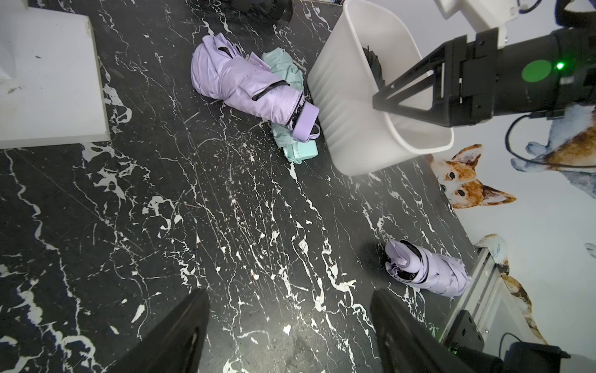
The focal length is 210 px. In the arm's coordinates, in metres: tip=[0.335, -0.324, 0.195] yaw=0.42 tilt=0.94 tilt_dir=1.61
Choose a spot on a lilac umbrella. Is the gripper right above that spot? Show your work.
Lilac umbrella: pixel (245, 87)
Where the gripper would land: (222, 283)
Offset right in the image ~ -0.008 m, ignoring height (the point only appears right of the landing spot because of the viewpoint)
Offset up in the image ~ 0.212 m
Image right, in the arm's axes = (cos(yaw), sin(yaw)) = (cos(0.42), sin(0.42)) = (0.913, 0.408)
Image up, in the arm's axes = (-sin(yaw), cos(yaw)) = (-0.408, 0.913)
Move = offset right * image right + offset up * image up = -0.008 * (0.913, 0.408) + 0.212 * (-0.408, 0.913) = (-0.094, 0.190) m
Target = tip + move = (0.335, -0.324) + (-0.094, 0.190) = (0.241, -0.134) m
Length of the move = sqrt((-0.094)**2 + 0.190**2) = 0.212 m
Lined up (within 0.02 m)? 0.212 >= 0.02, so no
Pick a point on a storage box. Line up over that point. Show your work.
Storage box: pixel (348, 107)
Where the gripper would land: (222, 283)
Offset right in the image ~ 0.138 m
Offset up in the image ~ 0.221 m
Image right, in the arm's axes = (cos(yaw), sin(yaw)) = (cos(0.42), sin(0.42)) = (0.913, 0.408)
Image up, in the arm's axes = (-sin(yaw), cos(yaw)) = (-0.408, 0.913)
Move = offset right * image right + offset up * image up = 0.138 * (0.913, 0.408) + 0.221 * (-0.408, 0.913) = (0.036, 0.258) m
Target = tip + move = (0.335, -0.324) + (0.036, 0.258) = (0.371, -0.066) m
Length of the move = sqrt(0.036**2 + 0.258**2) = 0.260 m
Lined up to begin with (within 0.02 m)? 0.260 >= 0.02, so no
